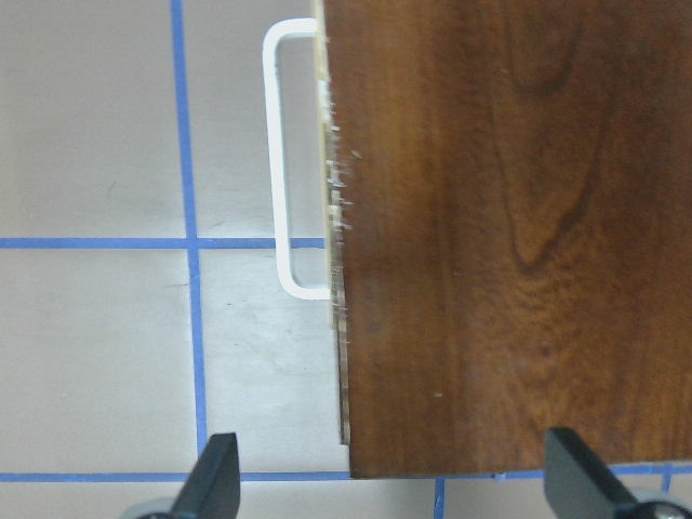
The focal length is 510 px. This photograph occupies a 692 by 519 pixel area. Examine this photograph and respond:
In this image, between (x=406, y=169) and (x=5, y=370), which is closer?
(x=406, y=169)

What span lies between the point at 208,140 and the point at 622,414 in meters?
0.378

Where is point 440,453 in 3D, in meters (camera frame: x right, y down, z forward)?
(0.047, 0.108, 0.280)

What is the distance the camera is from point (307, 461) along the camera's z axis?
1.615ft

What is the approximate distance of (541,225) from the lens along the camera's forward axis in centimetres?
26.2

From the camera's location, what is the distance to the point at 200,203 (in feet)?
1.499

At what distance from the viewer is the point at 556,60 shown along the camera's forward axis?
9.74 inches

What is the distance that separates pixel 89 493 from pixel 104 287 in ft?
0.683

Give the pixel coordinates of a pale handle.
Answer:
(279,162)

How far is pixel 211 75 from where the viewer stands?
0.438m

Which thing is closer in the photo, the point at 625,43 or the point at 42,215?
the point at 625,43

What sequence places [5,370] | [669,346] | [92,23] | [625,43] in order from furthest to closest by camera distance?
[5,370] > [92,23] > [669,346] > [625,43]

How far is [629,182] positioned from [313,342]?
1.009 feet

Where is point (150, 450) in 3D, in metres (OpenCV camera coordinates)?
(-0.198, 0.185, 0.488)

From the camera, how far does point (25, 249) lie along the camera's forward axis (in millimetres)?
456

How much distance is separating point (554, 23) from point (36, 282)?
46.3cm

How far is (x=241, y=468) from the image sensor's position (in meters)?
0.493

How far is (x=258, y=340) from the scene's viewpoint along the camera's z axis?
47.2 centimetres
